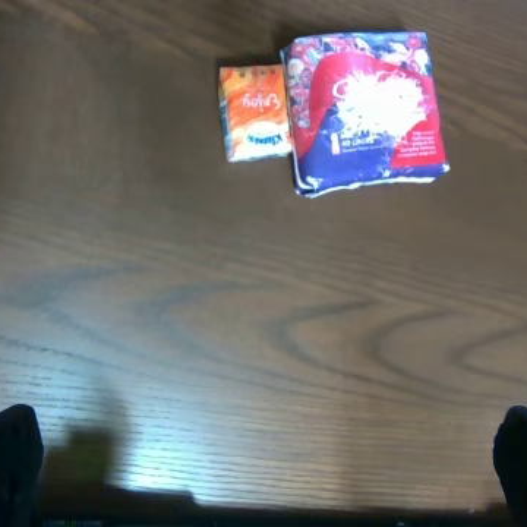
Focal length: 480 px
Wider than 8 centimetres? I mean the orange packet. Reply YES or NO. NO
